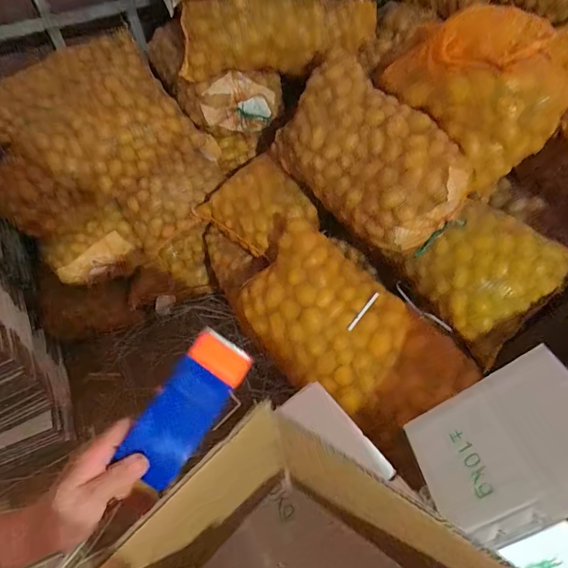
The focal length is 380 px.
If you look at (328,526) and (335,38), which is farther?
(335,38)

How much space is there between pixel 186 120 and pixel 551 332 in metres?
1.31

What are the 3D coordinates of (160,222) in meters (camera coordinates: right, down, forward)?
(-0.439, -0.218, 1.363)

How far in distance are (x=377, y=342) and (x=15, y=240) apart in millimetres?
1330

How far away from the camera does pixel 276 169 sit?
1.22 meters

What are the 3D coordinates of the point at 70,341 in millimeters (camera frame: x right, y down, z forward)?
(-855, 230, 1534)

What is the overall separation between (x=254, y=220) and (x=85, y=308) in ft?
2.65

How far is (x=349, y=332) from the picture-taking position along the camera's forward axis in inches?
37.29

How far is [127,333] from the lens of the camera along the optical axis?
1620 mm

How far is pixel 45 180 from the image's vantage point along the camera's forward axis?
130.8 centimetres

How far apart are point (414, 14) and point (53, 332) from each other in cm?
184.1

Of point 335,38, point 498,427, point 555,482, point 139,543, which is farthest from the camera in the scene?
point 335,38

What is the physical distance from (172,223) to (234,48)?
62.9 centimetres

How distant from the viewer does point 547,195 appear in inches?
41.98

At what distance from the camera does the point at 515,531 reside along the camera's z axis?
52.3 cm

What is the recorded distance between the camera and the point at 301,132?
1.13m

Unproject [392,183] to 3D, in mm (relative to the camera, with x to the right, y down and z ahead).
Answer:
(259, -241, 920)

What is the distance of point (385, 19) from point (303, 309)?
118.0 centimetres

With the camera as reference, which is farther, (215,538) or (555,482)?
(215,538)

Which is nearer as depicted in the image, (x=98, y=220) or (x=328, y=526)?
(x=328, y=526)

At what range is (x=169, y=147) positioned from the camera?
1335 mm

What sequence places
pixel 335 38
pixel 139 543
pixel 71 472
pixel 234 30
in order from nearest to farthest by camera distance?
pixel 71 472, pixel 139 543, pixel 234 30, pixel 335 38

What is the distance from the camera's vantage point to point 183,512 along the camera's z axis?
1.597ft
